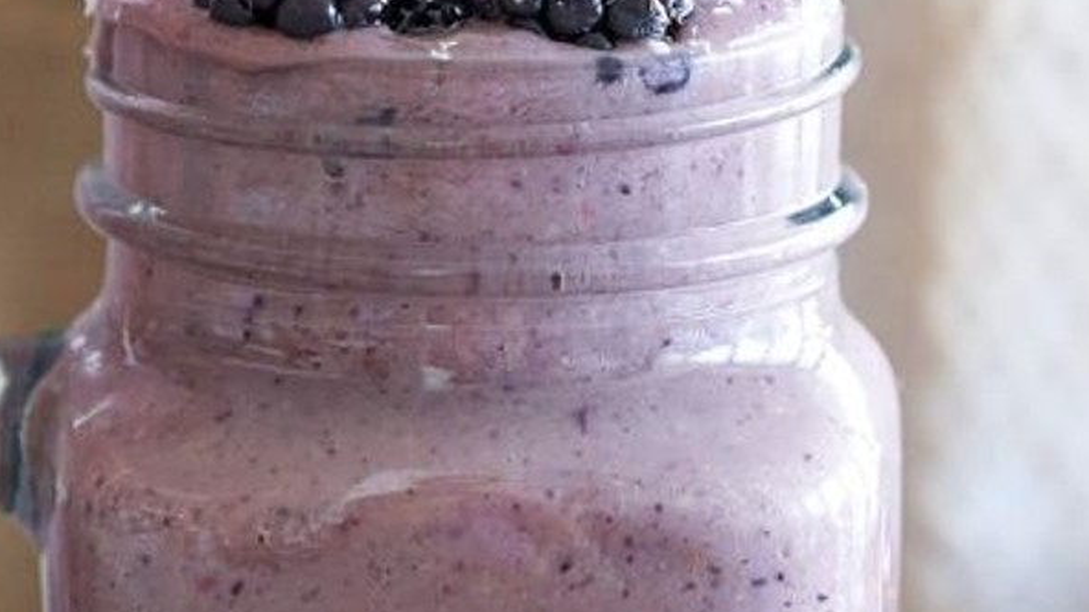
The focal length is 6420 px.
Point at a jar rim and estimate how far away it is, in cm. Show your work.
Pixel: (462, 131)
Endpoints: (100, 111), (850, 85)
Size in the image = sqrt((850 - 100)**2 + (111 - 85)**2) = 750 px
Actual size ~ 6.5 cm
Distance = focal length * actual size / size in the image = 6420 * 6.5 / 750 = 55.6 cm
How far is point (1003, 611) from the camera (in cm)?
70.8
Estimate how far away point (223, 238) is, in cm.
56.4
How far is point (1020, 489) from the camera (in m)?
0.705
